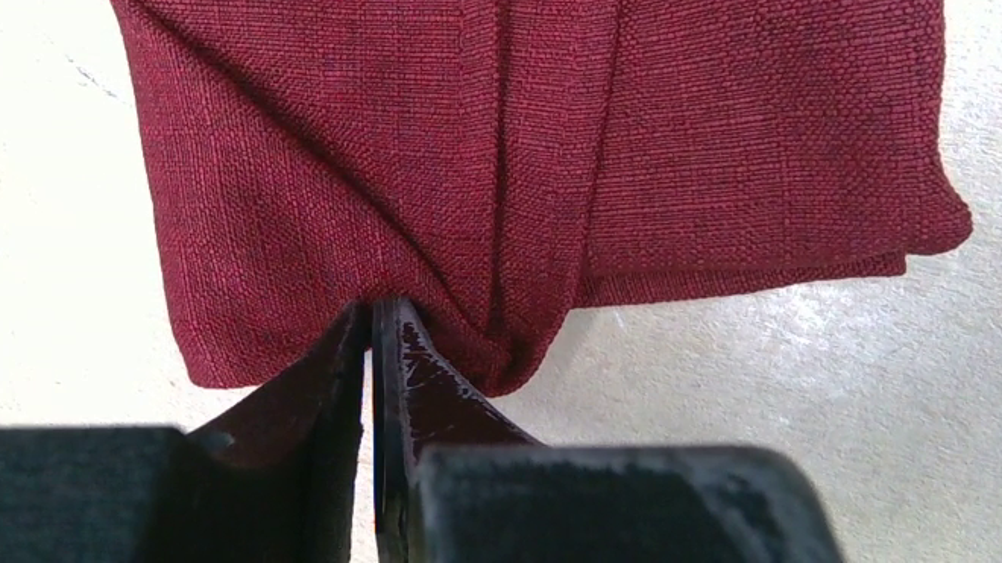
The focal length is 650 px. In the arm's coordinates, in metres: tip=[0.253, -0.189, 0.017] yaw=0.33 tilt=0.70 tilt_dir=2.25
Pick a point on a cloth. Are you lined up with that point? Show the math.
Cloth: at (539, 62)
Where the gripper would land if lowered straight down: (385, 308)
Error right in the image ≈ 0.034 m
Error up in the image ≈ 0.056 m
Image right, in the arm's axes = (cos(yaw), sin(yaw)) = (cos(0.33), sin(0.33)) = (0.946, 0.324)
Image up, in the arm's axes = (-sin(yaw), cos(yaw)) = (-0.324, 0.946)
Move = error right × image right + error up × image up = 0.034 × (0.946, 0.324) + 0.056 × (-0.324, 0.946) = (0.014, 0.064) m
New position = tip + move = (0.253, -0.189) + (0.014, 0.064) = (0.267, -0.125) m
Length of the move = √(0.014² + 0.064²) = 0.066 m
Lined up (within 0.02 m)? 0.066 ≥ 0.02, so no
